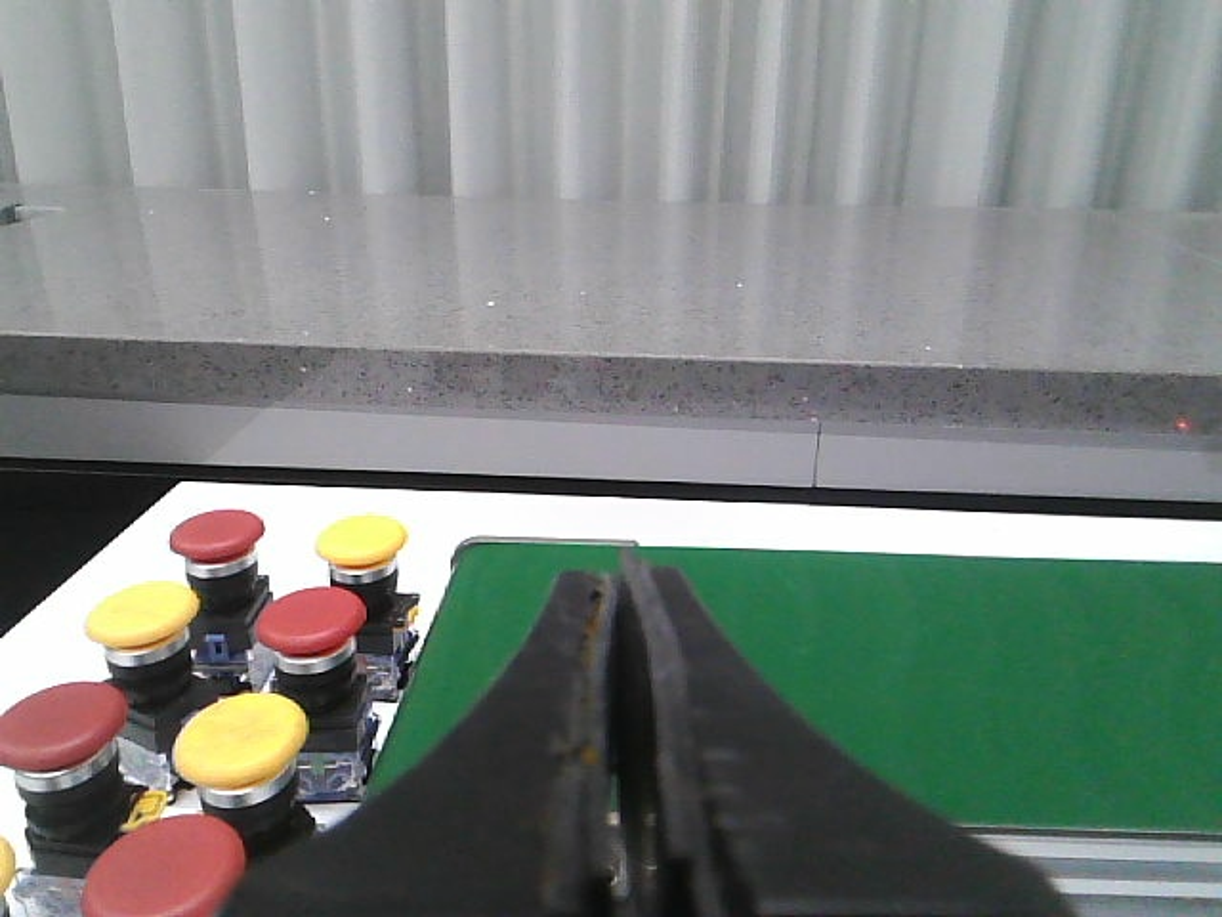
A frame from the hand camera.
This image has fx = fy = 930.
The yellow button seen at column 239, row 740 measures 0.037 metres across.
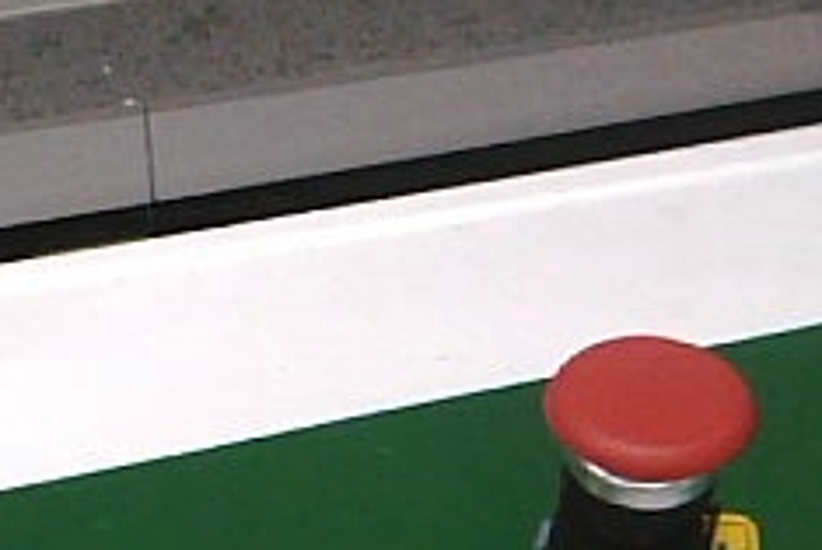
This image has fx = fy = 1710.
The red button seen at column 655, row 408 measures 0.038 metres across.
